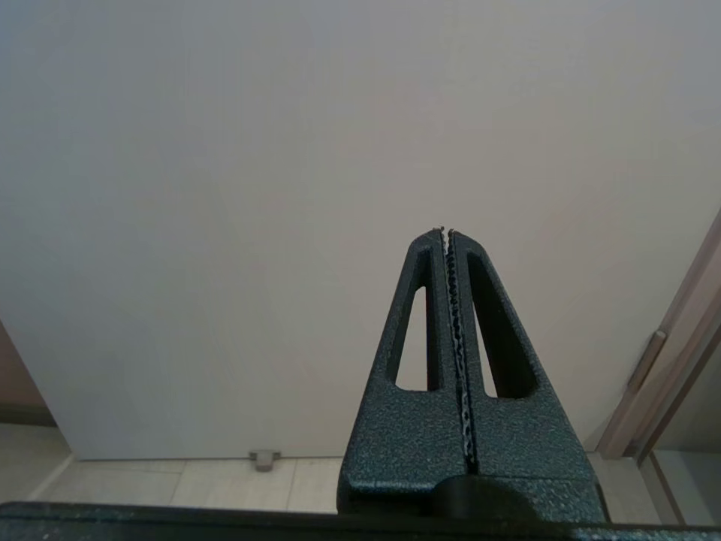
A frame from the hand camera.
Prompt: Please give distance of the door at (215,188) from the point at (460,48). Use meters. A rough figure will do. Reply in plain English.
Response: Best guess: 0.30 m.

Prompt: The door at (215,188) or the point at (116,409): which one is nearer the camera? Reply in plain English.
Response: The door at (215,188), I think.

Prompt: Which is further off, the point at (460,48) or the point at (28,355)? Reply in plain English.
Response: The point at (28,355), it's more distant.

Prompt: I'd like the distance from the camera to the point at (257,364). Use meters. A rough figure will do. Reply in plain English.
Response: I'd say 0.73 m.

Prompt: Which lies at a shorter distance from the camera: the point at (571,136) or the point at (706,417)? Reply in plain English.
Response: The point at (571,136) is closer to the camera.

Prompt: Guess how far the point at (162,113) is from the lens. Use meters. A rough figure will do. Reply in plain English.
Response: 0.51 m from the camera.

